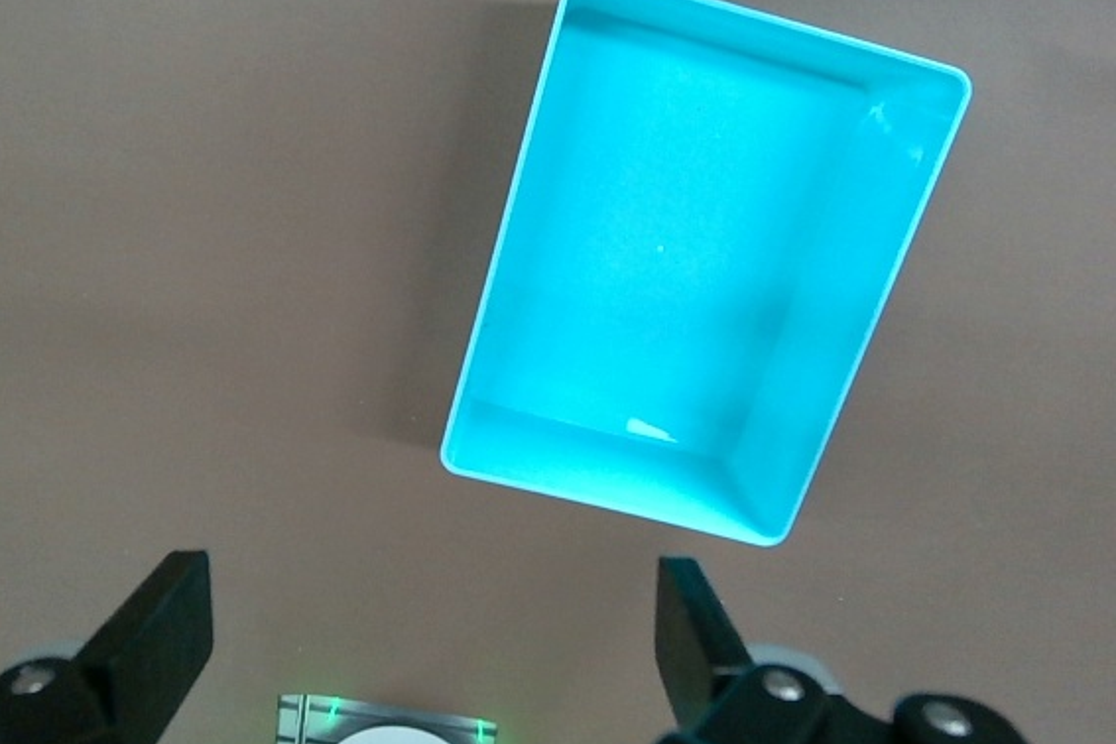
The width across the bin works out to 254 millimeters.
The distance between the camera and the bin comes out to 565 millimeters.
